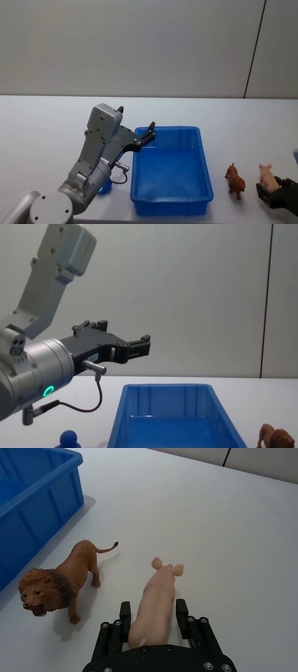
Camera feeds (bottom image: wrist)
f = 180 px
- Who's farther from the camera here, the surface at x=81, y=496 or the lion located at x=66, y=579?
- The surface at x=81, y=496, I'd say.
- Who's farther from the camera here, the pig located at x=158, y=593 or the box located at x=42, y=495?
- The box, I'd say.
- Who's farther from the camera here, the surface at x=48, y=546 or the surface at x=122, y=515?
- The surface at x=122, y=515, I'd say.
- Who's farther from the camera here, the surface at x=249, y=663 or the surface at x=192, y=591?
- The surface at x=192, y=591, I'd say.
